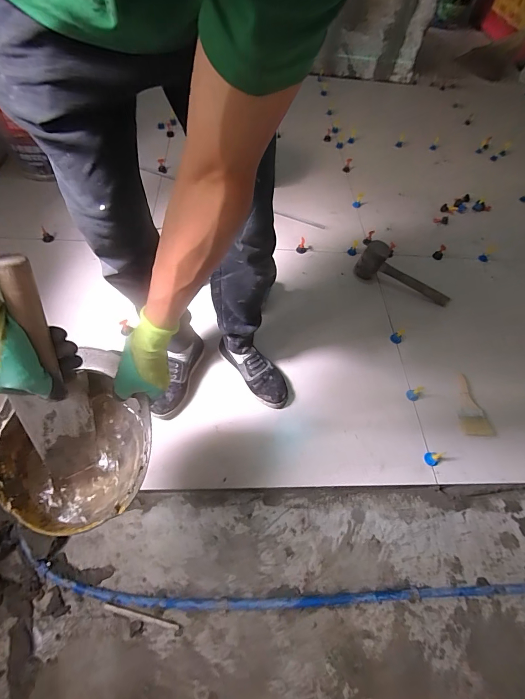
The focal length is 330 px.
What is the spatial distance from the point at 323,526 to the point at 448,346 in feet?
2.10

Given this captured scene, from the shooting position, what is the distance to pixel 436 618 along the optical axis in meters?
0.67

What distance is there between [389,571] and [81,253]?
1230 mm

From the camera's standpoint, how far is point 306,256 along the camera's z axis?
114.7 centimetres

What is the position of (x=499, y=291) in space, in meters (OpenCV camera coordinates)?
(0.771, -0.190, 1.090)

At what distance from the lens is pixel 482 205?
1.30 m

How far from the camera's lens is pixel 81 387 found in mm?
501

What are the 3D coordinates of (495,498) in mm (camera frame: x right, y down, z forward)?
(554, 354, 794)

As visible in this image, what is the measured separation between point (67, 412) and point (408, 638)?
2.475 feet

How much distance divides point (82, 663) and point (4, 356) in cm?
61.8

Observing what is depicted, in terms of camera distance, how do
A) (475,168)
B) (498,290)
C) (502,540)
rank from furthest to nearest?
(475,168) > (498,290) > (502,540)

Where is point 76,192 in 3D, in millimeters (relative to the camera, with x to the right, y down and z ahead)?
(-270, -229, 486)

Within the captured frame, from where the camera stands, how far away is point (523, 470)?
78.5cm

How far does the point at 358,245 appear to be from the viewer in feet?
3.82

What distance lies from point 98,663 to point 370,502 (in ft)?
2.01

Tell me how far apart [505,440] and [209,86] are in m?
0.96

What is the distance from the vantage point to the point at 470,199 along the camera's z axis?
1.33 meters

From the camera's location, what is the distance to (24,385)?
358 mm

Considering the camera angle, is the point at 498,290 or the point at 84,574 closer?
the point at 84,574

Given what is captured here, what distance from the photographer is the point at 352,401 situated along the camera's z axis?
88.1cm

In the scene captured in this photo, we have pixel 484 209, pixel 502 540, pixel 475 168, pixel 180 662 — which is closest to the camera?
pixel 180 662

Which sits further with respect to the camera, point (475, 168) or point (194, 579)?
point (475, 168)

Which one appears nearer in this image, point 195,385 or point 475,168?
point 195,385
